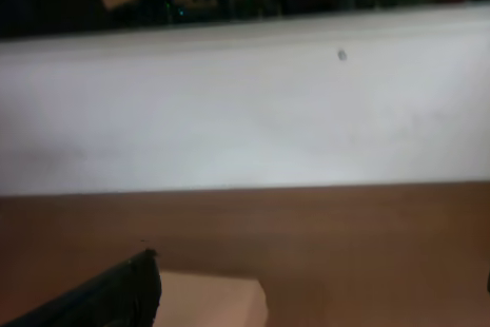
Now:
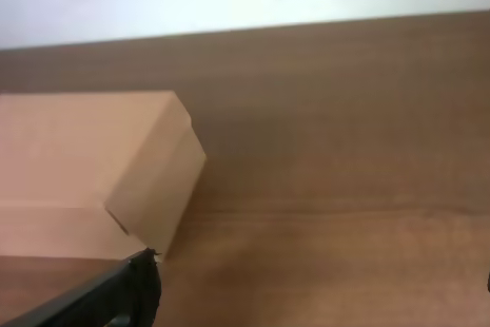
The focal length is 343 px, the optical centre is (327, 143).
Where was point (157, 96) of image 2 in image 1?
[247, 283]
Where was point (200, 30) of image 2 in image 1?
[253, 184]
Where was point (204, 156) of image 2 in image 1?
[268, 311]
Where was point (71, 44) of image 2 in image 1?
[155, 189]
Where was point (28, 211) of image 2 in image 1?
out of view
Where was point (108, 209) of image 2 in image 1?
out of view
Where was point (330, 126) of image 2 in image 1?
[350, 288]
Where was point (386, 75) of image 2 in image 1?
[390, 242]
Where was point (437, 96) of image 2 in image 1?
[426, 265]
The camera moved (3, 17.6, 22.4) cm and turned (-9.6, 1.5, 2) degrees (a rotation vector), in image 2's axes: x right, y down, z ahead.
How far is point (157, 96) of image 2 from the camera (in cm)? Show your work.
Same point in image 1: (247, 283)
Lens distortion: small
Corrected for the turn = (247, 283) rotated by (9.6, -1.5, -2) degrees = (246, 223)
Shift in y = 223 - 96 = 127 px
Pixels from centre = 223 - 143 = 80 px
Depth = (focal length * move down - pixels from centre * move ahead) / shift = (343 * 17.6 - 80 * 22.4) / 127 = (6036.8 - 1792) / 127 = 4244.8 / 127 = 33.4 cm
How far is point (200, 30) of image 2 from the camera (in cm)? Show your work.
Same point in image 1: (253, 184)
Lens distortion: small
Corrected for the turn = (253, 184) rotated by (9.6, -1.5, -2) degrees = (245, 129)
Shift in y = 129 - 30 = 99 px
Pixels from centre = 129 - 143 = -14 px
Depth = (focal length * move down - pixels from centre * move ahead) / shift = (343 * 17.6 - (-14) * 22.4) / 99 = (6036.8 - (-313.6)) / 99 = 6350.4 / 99 = 64.1 cm
